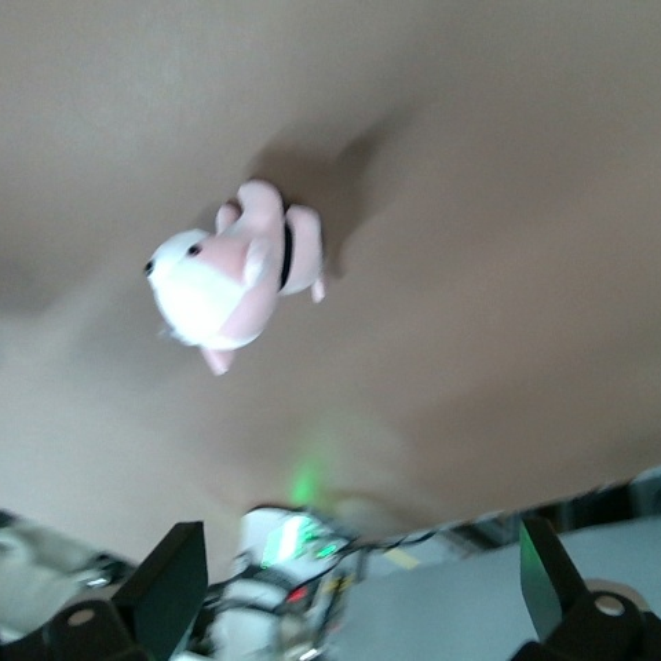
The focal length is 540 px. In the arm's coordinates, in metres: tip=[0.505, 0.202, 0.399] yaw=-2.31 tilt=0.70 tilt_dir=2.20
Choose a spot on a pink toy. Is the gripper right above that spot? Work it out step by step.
Pink toy: pixel (219, 285)
Where the gripper would land: (457, 64)
Gap right in the picture ~ -0.180 m
Gap up in the picture ~ -0.135 m
Picture right, in the arm's axes = (cos(yaw), sin(yaw)) = (cos(-2.31), sin(-2.31)) = (-0.674, -0.739)
Picture up, in the arm's axes = (-sin(yaw), cos(yaw)) = (0.739, -0.674)
Move = gap right * picture right + gap up * picture up = -0.180 * (-0.674, -0.739) + (-0.135) * (0.739, -0.674) = (0.022, 0.224) m
Goal = tip + move = (0.505, 0.202) + (0.022, 0.224) = (0.527, 0.426) m
Length of the move = sqrt(0.022**2 + 0.224**2) = 0.225 m
Lined up (within 0.02 m)? 0.225 >= 0.02, so no
